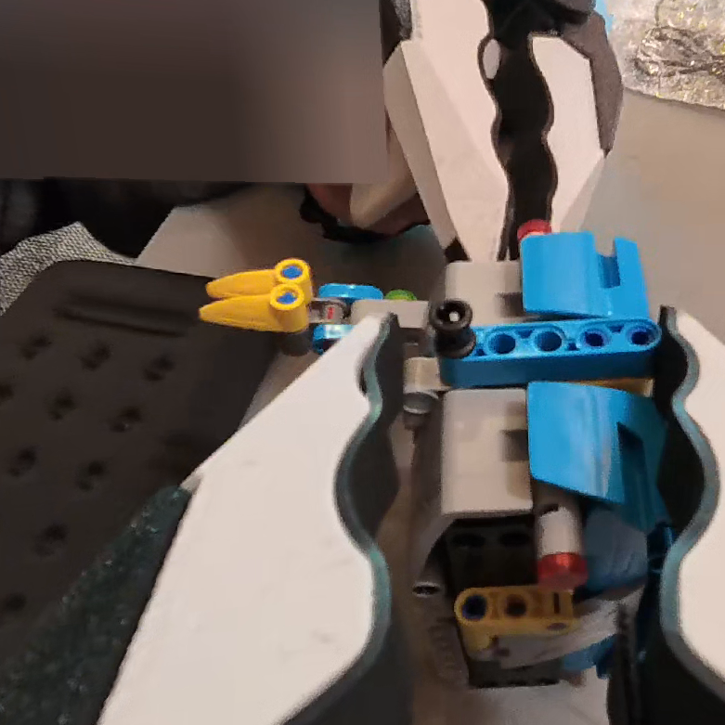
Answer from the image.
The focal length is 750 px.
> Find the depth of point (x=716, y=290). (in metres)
about 0.274 m
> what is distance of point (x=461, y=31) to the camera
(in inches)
about 7.6 in
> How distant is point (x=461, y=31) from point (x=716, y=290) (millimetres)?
about 150 mm
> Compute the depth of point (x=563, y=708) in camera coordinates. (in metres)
about 0.197 m
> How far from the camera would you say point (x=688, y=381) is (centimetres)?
about 10.4 cm
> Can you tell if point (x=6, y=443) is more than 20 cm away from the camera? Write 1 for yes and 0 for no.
1
